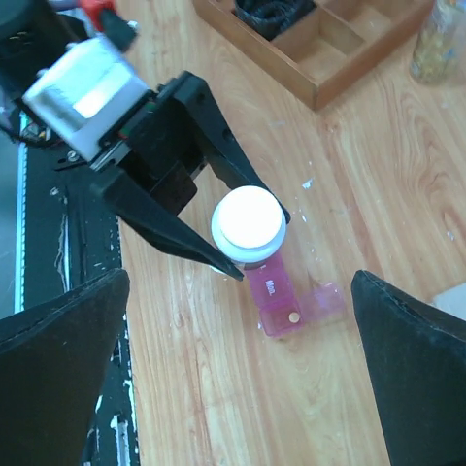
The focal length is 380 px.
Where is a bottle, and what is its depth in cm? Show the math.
Pixel: (443, 38)
Endpoints: (419, 32), (464, 47)
Apparent size = √((464 - 419)² + (47 - 32)²) = 47 px
Physical size ≈ 5.3 cm
Distance = focal length · physical size / apparent size = 380 · 5.3 / 47 = 42.9 cm
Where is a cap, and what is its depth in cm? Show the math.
Pixel: (249, 222)
Endpoints: (249, 185), (249, 262)
Apparent size = 262 - 185 = 77 px
Physical size ≈ 4.7 cm
Distance = focal length · physical size / apparent size = 380 · 4.7 / 77 = 23.2 cm
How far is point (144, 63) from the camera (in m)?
0.534
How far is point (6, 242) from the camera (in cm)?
45.2
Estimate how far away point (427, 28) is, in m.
0.407
